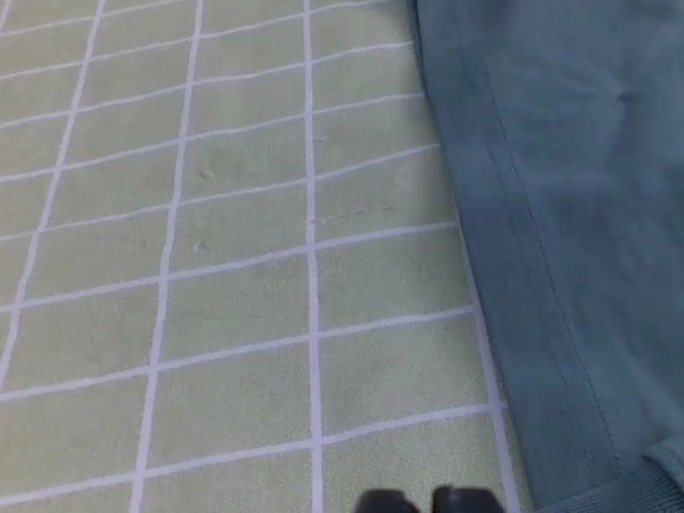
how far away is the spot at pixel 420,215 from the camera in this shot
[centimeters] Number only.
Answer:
35.3
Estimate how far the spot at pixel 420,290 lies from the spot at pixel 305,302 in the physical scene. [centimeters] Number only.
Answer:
3.4
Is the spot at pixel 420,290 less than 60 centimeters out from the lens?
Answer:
Yes
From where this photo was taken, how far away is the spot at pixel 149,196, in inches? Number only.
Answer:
15.6
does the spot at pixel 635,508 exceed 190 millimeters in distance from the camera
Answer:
Yes
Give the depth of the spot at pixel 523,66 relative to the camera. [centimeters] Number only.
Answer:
40.2
